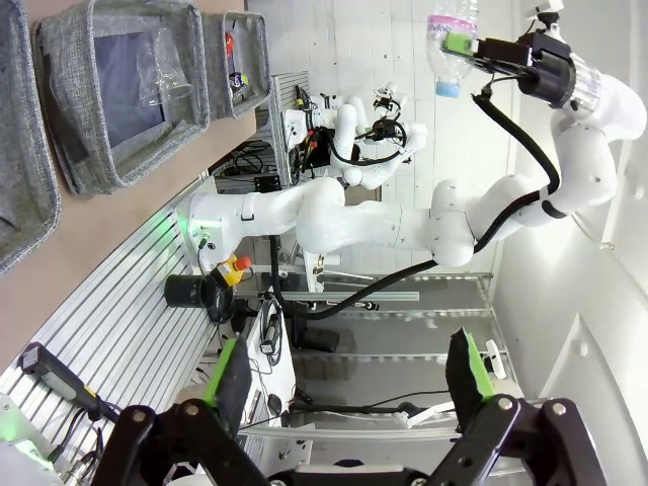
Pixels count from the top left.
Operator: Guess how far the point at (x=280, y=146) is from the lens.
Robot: I'd estimate 1.88 meters.
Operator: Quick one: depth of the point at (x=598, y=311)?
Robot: That's 1.86 meters.
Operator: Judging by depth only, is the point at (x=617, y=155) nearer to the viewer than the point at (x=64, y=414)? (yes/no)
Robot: no
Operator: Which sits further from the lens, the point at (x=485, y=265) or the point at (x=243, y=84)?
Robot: The point at (x=485, y=265) is further away.
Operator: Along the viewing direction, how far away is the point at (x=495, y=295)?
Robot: I'd say 3.90 meters.
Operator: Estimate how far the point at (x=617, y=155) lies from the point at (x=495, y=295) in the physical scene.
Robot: roughly 2.56 meters
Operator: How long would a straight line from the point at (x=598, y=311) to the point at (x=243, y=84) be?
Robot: My estimate is 2.33 meters.
